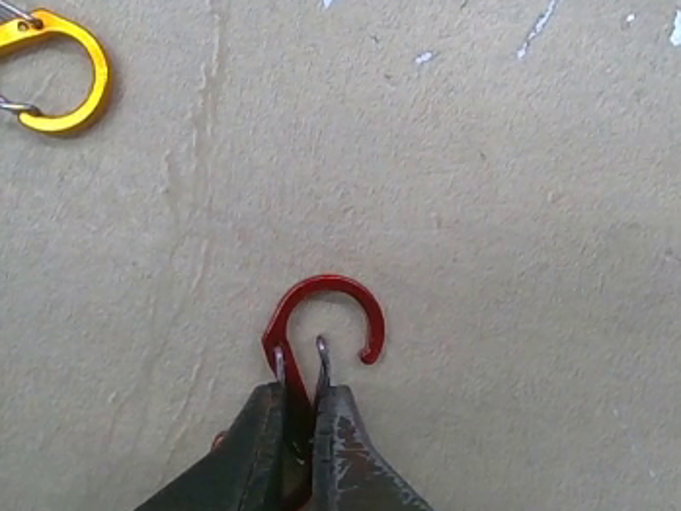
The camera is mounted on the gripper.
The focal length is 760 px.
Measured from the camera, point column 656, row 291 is six inches away.
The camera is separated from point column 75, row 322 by six inches.
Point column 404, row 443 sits six inches from the camera.
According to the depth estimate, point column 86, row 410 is six inches from the camera.
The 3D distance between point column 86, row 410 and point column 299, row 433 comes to two inches.
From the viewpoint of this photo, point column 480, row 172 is six inches away.
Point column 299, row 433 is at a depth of five inches.
